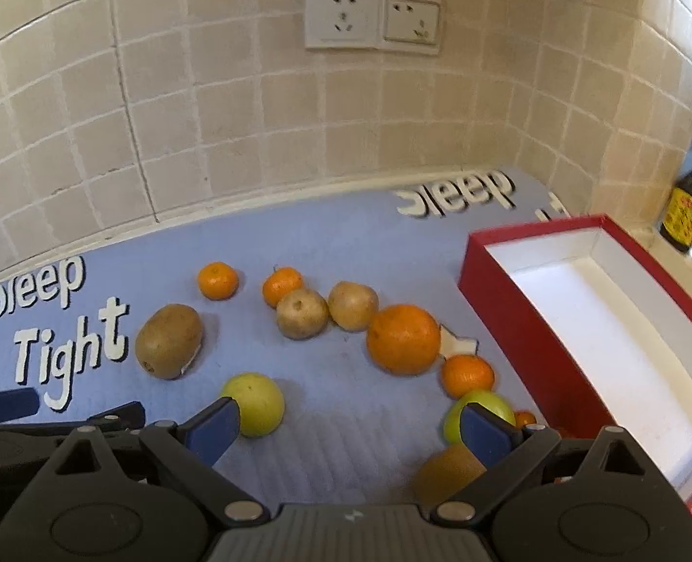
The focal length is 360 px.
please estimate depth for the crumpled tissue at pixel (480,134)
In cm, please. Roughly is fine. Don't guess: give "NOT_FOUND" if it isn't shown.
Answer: NOT_FOUND
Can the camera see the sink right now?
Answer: nope
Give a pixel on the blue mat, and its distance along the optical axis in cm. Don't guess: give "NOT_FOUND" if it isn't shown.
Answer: (351,245), 41 centimeters
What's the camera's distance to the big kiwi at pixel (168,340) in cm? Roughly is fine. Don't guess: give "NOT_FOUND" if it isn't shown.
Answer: 26 centimeters
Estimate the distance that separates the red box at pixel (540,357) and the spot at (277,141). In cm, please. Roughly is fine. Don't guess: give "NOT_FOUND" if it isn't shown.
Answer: 37 centimeters
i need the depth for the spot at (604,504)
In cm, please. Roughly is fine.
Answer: 4 centimeters
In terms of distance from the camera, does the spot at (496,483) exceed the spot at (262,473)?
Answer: nope
